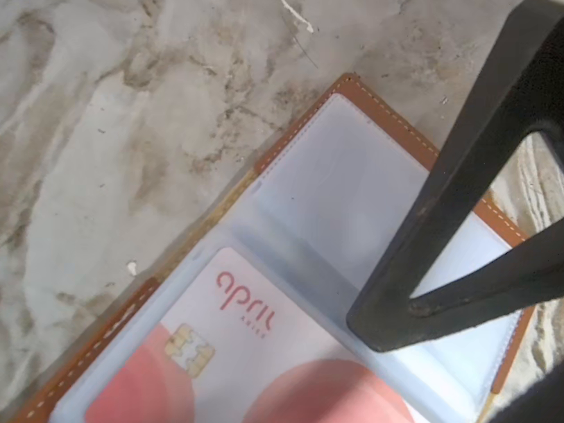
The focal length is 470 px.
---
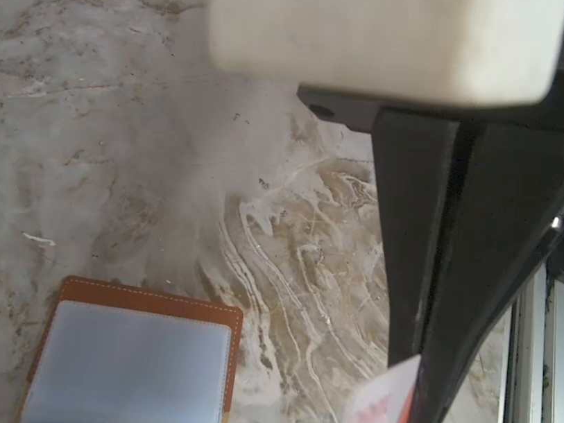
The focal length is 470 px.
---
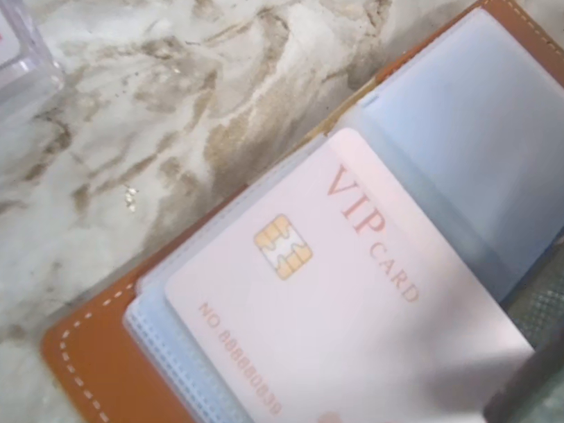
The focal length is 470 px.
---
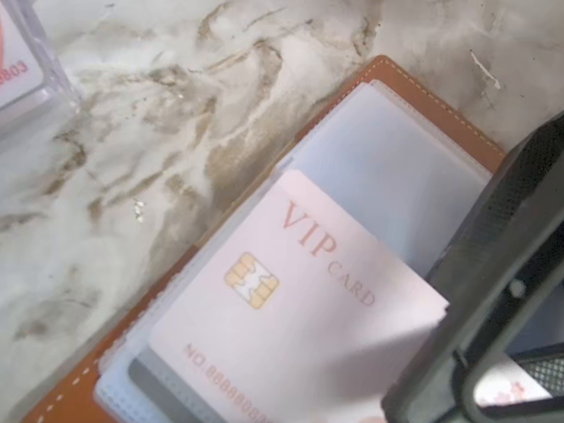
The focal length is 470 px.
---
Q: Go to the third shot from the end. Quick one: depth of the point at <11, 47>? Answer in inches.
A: 13.5
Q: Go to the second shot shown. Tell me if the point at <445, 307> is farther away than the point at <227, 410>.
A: nope
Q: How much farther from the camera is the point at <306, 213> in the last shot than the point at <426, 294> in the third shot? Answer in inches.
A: 0.8
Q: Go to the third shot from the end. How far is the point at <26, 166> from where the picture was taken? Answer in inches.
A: 11.9
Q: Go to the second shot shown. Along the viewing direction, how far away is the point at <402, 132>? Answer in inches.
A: 4.3
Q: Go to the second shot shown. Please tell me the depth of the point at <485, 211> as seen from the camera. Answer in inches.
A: 4.0
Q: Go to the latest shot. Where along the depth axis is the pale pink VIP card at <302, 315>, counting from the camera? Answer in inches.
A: 4.2
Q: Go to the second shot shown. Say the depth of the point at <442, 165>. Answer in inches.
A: 4.2
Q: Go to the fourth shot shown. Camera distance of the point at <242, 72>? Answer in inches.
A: 6.4
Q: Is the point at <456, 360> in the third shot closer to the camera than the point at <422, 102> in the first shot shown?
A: yep
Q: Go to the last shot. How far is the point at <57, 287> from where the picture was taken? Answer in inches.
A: 4.9
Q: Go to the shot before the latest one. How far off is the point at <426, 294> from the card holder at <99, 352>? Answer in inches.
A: 2.8
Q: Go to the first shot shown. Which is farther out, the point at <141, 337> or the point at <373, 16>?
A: point at <373, 16>
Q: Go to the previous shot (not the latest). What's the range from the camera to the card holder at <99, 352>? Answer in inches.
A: 4.1
